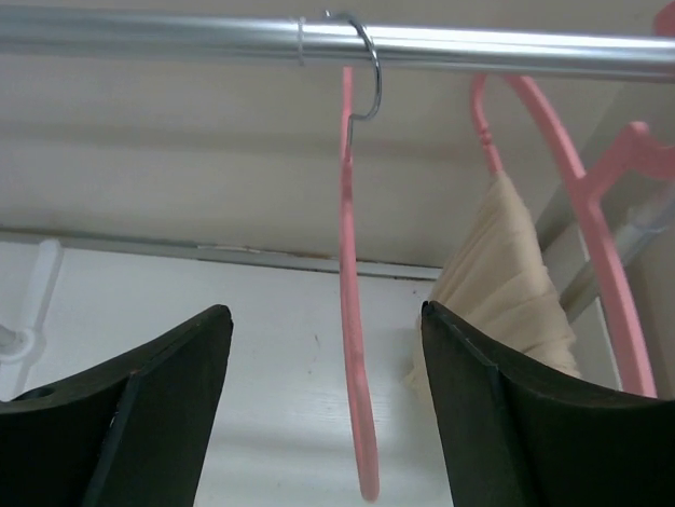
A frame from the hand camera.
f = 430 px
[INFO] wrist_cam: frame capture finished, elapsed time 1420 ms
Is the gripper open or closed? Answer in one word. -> Open
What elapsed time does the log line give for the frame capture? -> 1420 ms
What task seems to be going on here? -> Handling clothes hangers on a rail
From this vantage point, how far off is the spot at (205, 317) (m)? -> From where the picture was taken, the spot at (205, 317) is about 0.128 m away.
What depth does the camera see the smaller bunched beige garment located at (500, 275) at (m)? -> In camera coordinates, the smaller bunched beige garment located at (500, 275) has a depth of 0.353 m.
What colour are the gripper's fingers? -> The gripper's fingers are black.
